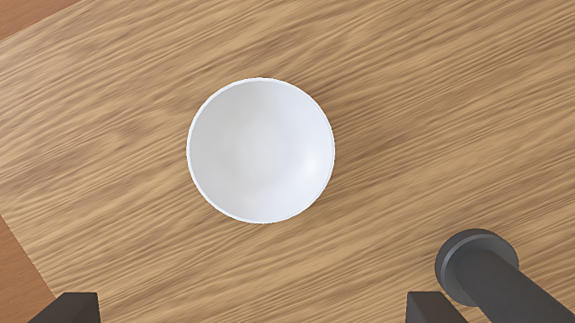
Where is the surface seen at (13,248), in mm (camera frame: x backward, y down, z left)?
(-1169, 270, 855)

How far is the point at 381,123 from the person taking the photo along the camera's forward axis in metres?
0.41

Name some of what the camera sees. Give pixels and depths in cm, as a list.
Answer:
- bowl (260, 150): 40.3 cm

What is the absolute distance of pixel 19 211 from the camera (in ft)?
1.35

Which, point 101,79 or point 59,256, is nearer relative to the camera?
point 101,79

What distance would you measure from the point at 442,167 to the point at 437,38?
139 millimetres

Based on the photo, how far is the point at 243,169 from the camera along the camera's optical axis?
1.333ft

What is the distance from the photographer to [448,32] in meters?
0.39

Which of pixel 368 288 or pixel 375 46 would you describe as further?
pixel 368 288

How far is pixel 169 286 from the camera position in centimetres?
43.6

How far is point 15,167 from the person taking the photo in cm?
40.2

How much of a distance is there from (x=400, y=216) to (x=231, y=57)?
0.26m

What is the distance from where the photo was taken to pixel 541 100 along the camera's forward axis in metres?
0.41

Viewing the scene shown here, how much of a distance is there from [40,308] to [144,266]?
1.07 meters

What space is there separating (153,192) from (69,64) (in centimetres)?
15.6

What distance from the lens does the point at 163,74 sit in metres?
0.39

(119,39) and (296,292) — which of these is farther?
(296,292)

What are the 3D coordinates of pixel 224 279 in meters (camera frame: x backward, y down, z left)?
(-0.436, 0.137, 0.074)
